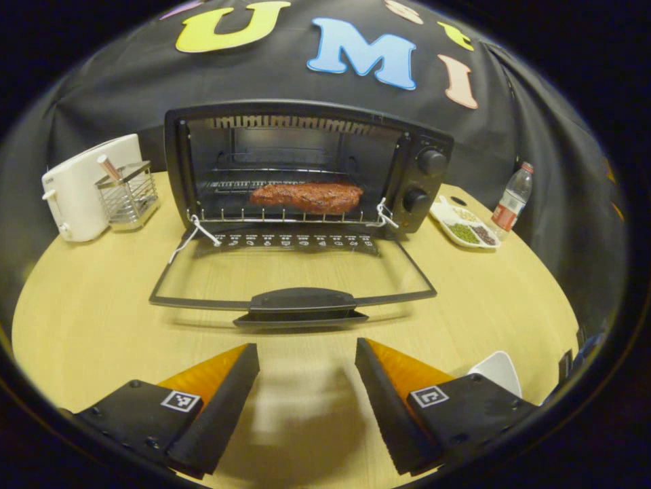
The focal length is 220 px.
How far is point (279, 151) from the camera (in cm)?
40.0
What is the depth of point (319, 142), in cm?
40.2
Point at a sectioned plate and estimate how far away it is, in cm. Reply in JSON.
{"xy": [445, 214], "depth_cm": 39.2}
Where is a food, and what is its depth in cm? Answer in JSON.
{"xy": [313, 197], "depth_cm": 22.8}
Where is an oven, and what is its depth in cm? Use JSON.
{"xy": [304, 160], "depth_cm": 41.1}
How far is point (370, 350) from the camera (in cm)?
12.4
